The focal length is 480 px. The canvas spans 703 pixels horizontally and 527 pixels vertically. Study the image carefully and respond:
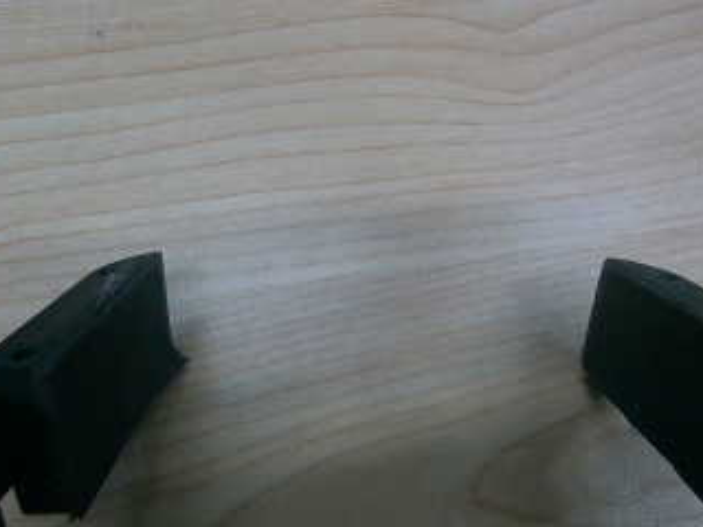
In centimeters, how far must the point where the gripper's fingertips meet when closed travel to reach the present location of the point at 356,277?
0.9

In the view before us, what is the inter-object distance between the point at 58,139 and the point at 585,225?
0.440 feet

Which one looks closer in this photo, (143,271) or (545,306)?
(143,271)

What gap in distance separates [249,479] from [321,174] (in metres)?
0.071

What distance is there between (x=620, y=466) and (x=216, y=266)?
0.298 ft

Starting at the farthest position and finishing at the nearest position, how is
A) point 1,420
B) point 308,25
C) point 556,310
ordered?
1. point 308,25
2. point 556,310
3. point 1,420

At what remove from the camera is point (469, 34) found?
0.143 metres

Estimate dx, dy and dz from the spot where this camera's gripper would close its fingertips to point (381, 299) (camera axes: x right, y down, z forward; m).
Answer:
(0.001, 0.000, -0.009)

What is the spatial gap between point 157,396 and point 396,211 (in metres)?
0.066

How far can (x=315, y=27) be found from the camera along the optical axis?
5.60 inches

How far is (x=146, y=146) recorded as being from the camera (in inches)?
4.75

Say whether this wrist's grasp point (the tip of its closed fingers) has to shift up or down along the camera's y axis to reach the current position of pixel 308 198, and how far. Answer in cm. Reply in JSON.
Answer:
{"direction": "up", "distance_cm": 2.3}

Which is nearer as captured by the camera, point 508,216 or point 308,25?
point 508,216

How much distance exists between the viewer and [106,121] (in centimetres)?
12.4

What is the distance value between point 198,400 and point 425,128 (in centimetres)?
8.7

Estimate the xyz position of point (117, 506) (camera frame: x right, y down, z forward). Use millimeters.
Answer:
(-43, 44, 85)

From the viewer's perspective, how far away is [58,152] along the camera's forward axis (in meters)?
0.119

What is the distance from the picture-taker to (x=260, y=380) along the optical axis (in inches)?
3.78

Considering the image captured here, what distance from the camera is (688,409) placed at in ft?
0.215

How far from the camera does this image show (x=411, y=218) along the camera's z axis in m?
0.114

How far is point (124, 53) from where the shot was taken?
5.31 inches

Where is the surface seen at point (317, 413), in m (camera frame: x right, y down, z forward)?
(-0.007, 0.030, 0.094)

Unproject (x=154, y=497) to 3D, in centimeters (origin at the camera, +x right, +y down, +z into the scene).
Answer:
(-3.6, 4.3, 8.6)

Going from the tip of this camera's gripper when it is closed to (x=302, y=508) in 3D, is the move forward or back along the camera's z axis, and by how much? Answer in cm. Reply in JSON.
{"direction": "back", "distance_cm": 2.8}

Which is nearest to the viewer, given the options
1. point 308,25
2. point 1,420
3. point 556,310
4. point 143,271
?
point 1,420

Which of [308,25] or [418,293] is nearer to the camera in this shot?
[418,293]

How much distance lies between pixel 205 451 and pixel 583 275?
8.9cm
